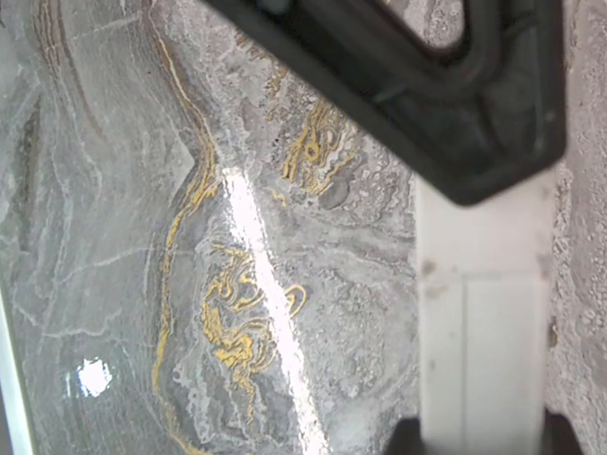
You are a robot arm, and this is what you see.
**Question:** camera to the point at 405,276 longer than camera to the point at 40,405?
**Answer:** No.

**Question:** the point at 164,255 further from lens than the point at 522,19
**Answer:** Yes.

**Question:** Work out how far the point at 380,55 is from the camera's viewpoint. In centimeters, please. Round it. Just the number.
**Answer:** 6

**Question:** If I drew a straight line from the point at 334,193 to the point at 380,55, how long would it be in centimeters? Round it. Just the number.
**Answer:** 22

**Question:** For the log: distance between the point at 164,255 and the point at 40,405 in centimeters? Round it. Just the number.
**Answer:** 8

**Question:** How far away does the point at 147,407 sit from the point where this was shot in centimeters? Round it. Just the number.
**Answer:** 31

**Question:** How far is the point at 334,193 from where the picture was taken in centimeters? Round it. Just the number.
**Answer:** 28

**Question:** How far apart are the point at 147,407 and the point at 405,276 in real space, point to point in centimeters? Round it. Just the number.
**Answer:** 13

